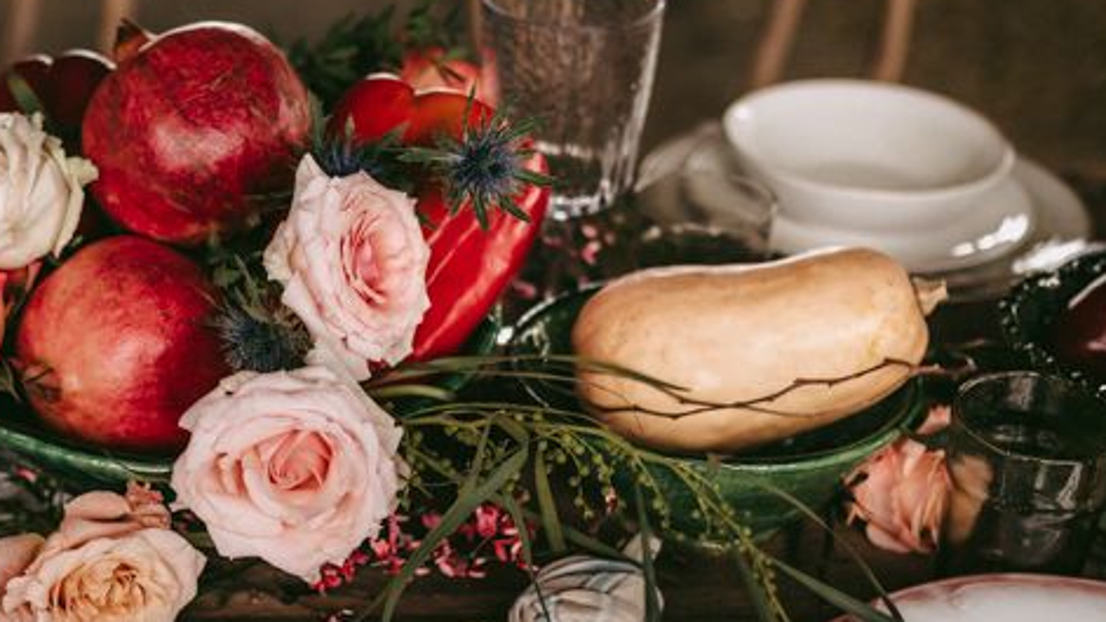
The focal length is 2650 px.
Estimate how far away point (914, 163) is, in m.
1.598
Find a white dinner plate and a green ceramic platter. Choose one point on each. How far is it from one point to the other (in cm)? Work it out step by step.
White dinner plate: pixel (921, 254), depth ≈ 147.8 cm
Green ceramic platter: pixel (118, 463), depth ≈ 118.0 cm
Offset across the image ≈ 44.1 cm
Depth offset = 147.8 - 118.0 = 29.8 cm
Straight-line distance = √(offset across the image² + depth offset²) = √(44.1² + 29.8²) = 53.2 cm
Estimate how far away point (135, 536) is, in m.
1.134
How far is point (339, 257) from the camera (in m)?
1.130
